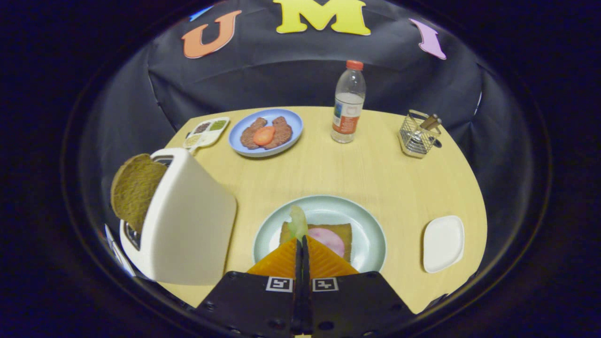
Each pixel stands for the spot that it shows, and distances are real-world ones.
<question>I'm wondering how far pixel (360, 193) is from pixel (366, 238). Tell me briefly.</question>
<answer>Straight-line distance, pixel (366, 238) to pixel (360, 193): 104 millimetres.</answer>
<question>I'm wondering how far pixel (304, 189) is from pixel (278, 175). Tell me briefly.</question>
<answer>Straight-line distance, pixel (278, 175) to pixel (304, 189): 68 millimetres.</answer>
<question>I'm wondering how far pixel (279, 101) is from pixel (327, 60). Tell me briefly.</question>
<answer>Straight-line distance, pixel (327, 60) to pixel (279, 101): 293 millimetres.</answer>
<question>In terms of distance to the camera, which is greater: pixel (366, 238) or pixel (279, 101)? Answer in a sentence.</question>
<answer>Between pixel (366, 238) and pixel (279, 101), the one lying at greater depth is pixel (279, 101).</answer>
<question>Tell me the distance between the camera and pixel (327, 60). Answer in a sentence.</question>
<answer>Looking through the camera, pixel (327, 60) is about 411 millimetres away.</answer>
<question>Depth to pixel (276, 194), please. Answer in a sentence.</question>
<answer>The depth of pixel (276, 194) is 286 millimetres.</answer>
